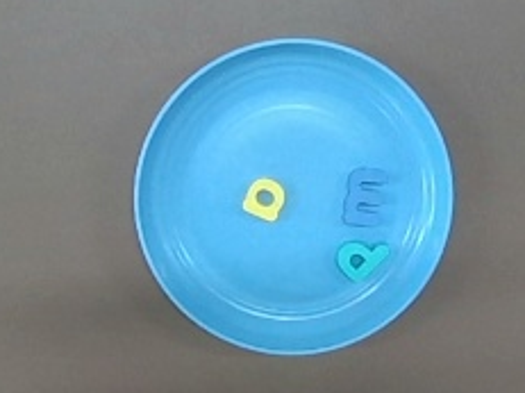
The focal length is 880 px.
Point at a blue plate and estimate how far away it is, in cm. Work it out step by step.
Pixel: (296, 191)
Edge pixels: (135, 196), (451, 196)
Apparent size = 451 - 135 = 316 px
True size ≈ 19.6 cm
Depth = focal length × true size / apparent size = 880 × 19.6 / 316 = 54.6 cm
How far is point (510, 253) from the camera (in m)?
0.580
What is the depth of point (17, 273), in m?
0.576
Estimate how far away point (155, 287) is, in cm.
58.0
